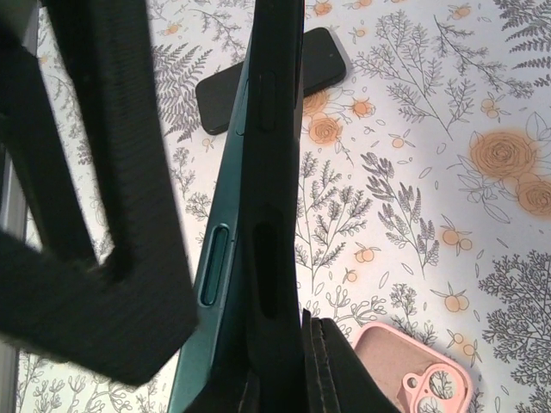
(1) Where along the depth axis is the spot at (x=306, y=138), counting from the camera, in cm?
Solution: 33.3 centimetres.
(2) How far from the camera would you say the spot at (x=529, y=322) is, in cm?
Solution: 23.1 centimetres.
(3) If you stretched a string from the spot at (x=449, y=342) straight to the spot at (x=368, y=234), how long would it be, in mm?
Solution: 92 millimetres.
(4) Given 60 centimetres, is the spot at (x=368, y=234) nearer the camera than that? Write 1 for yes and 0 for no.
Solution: 1
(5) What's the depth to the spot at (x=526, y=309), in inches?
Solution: 9.2 inches.
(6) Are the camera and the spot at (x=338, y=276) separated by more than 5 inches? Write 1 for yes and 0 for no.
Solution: 1
